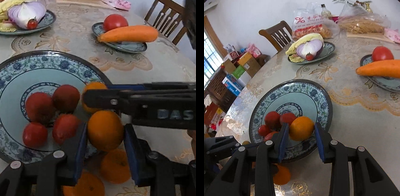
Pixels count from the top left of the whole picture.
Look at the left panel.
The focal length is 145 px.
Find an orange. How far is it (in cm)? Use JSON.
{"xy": [104, 130], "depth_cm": 10.6}
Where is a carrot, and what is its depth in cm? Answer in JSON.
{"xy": [129, 33], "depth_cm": 29.6}
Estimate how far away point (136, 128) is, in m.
0.188
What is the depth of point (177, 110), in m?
0.071
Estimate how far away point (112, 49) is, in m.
0.312
